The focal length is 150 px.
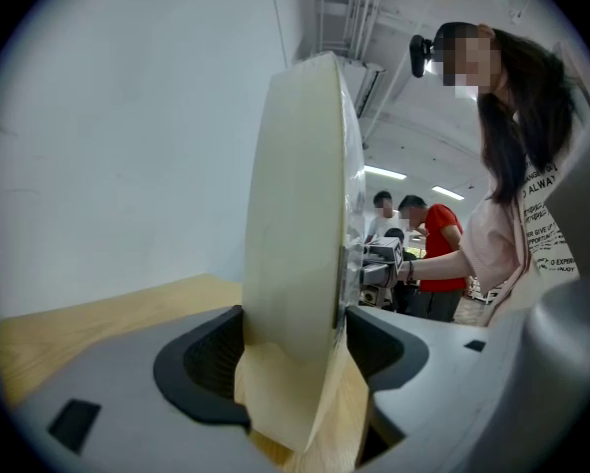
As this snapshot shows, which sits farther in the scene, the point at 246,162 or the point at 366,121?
the point at 366,121

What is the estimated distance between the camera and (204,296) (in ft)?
1.30

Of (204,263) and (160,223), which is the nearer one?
(160,223)

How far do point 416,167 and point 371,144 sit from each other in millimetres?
1528

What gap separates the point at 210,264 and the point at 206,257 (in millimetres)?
43

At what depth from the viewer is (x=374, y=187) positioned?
4.40 meters

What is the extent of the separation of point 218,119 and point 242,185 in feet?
1.11

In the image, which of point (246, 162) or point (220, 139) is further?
point (246, 162)

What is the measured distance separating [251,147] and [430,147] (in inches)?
148.71

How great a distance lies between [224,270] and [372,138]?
3.63m

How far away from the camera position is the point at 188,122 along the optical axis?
308mm

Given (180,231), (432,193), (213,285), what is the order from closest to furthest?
(180,231)
(213,285)
(432,193)

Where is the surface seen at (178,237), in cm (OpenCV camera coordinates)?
(-35.6, 0.4, 39.8)

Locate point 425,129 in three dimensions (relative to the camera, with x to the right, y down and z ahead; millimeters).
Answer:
(2397, -1973, 1855)

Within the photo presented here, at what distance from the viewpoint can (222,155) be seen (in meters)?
0.51

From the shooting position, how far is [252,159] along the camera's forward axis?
74.0 centimetres

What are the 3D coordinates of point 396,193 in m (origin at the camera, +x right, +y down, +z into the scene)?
(3.652, -1.541, 4.656)

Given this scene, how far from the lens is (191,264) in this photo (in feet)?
1.54

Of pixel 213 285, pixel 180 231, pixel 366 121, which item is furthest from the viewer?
pixel 366 121

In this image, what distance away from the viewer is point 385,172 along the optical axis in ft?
9.58

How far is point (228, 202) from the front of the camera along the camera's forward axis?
2.086ft

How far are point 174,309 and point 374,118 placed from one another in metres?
2.82

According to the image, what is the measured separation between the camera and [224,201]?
60.3cm
